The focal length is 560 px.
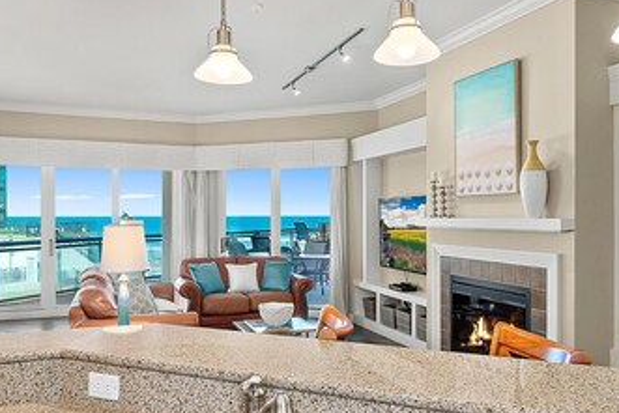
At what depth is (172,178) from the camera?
8.04 meters

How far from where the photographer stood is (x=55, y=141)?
745 centimetres

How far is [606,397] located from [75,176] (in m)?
7.59

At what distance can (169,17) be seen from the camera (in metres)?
4.30

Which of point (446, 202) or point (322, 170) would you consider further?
point (322, 170)

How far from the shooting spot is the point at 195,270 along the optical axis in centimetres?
682

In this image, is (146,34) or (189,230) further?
(189,230)

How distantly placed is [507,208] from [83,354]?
308 cm

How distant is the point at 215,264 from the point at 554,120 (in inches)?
182

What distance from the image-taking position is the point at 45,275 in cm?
754

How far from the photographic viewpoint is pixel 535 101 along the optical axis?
3.70m

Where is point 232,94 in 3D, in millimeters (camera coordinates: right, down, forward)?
(-898, -1326, 6769)

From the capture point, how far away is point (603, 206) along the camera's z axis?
3419 millimetres

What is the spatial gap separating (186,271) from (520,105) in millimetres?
4509

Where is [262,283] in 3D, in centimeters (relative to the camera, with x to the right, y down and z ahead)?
(-57, 97, 697)

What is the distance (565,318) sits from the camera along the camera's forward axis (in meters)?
3.39

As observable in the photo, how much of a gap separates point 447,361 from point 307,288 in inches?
211

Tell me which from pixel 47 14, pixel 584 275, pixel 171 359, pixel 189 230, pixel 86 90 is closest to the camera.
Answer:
pixel 171 359

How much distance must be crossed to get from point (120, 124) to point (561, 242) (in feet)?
20.1

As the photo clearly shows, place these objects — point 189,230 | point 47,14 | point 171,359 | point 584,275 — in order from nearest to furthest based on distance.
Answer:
point 171,359 → point 584,275 → point 47,14 → point 189,230

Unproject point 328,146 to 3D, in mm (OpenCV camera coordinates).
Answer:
(257, -762, 7239)

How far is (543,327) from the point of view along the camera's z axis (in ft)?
11.8

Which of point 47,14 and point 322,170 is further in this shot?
point 322,170
